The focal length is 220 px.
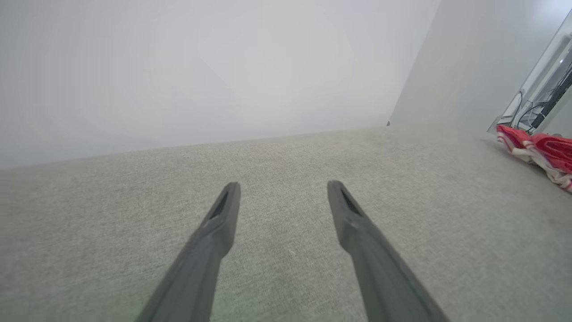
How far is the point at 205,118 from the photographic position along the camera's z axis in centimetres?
40.7

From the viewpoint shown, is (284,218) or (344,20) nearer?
(284,218)

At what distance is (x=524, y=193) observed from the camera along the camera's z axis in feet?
0.835

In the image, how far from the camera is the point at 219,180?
0.727 ft

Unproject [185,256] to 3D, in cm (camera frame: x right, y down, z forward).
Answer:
(-3.0, 3.2, 6.7)

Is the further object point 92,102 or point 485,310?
point 92,102

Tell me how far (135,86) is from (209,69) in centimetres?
11.6

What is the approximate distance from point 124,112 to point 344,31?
1.435ft

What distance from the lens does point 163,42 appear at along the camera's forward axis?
0.317m

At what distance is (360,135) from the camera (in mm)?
350

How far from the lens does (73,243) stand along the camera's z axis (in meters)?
0.150

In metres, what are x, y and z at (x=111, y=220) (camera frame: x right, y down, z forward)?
(-0.138, 0.054, 0.170)

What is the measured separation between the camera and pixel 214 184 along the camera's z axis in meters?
0.215

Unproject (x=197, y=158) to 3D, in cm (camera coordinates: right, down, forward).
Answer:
(-10.0, 0.6, 25.3)

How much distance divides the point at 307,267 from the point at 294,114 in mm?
388

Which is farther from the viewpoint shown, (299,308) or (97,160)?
(97,160)

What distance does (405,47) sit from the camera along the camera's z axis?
0.553 meters

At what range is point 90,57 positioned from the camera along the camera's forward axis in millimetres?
285

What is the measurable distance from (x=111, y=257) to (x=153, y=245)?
27 millimetres

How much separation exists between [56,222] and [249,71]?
0.334 metres

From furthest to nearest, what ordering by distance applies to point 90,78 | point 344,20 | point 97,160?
point 344,20 > point 90,78 > point 97,160

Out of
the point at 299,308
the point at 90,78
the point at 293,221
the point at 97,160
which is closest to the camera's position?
the point at 299,308

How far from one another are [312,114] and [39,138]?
0.487 meters
